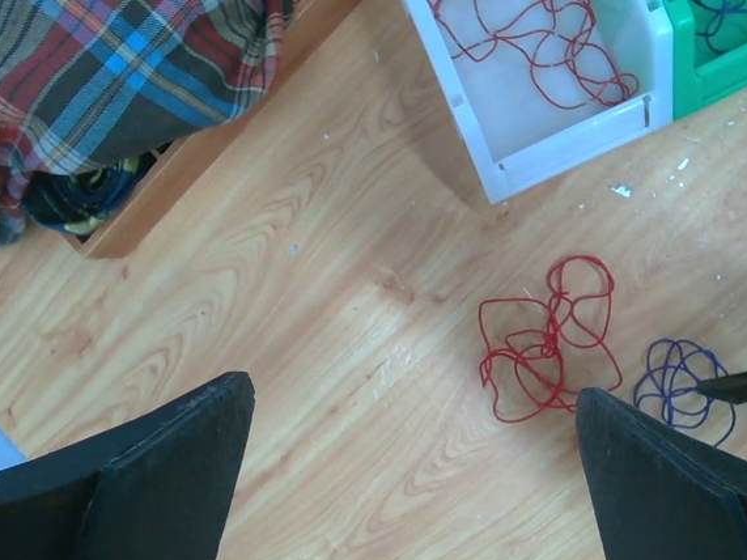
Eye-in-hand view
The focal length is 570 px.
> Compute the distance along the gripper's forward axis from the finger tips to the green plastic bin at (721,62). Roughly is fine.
approx. 24 centimetres
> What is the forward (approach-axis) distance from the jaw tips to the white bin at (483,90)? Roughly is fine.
approx. 28 centimetres
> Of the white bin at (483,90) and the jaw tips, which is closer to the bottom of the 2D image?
the jaw tips
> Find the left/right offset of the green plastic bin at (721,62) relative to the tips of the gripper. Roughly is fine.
right 17 centimetres
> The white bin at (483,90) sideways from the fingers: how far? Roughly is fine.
right 4 centimetres
